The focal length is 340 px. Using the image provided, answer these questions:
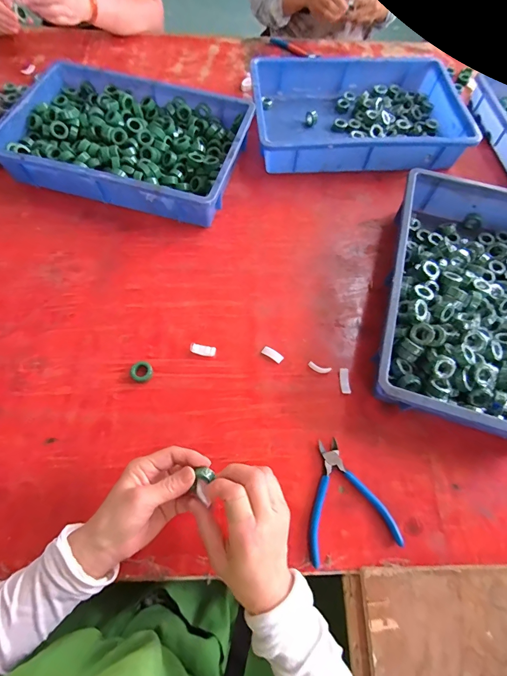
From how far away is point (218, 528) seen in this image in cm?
32.0

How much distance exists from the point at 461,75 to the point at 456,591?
3.626ft

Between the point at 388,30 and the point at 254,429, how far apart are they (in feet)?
4.249

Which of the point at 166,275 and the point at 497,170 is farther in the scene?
the point at 497,170

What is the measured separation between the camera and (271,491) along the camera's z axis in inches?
12.93

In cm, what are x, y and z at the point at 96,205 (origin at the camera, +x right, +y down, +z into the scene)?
(-30.4, -25.6, 65.0)

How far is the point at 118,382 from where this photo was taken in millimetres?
501

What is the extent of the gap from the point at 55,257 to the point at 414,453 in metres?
0.676

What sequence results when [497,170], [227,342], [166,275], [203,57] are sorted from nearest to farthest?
[227,342]
[166,275]
[497,170]
[203,57]

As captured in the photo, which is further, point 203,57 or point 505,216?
point 203,57

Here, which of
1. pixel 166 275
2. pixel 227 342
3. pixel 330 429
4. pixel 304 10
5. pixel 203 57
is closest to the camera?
pixel 330 429

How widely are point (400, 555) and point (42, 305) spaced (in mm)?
645

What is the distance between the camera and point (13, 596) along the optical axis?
308 mm

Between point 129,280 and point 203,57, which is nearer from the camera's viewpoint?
point 129,280

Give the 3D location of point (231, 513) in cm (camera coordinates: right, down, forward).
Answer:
(-1.9, 15.7, 30.0)

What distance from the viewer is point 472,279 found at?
53.6 centimetres

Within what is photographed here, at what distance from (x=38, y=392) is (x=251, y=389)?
12.19 inches

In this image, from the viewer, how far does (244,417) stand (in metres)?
0.484

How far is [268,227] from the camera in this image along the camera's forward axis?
2.129 ft

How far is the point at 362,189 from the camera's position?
70.9 centimetres

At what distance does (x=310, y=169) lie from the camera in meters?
0.690

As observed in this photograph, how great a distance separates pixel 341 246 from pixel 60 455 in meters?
0.564

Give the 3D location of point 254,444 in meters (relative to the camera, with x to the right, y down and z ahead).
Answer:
(0.002, 0.148, 0.468)
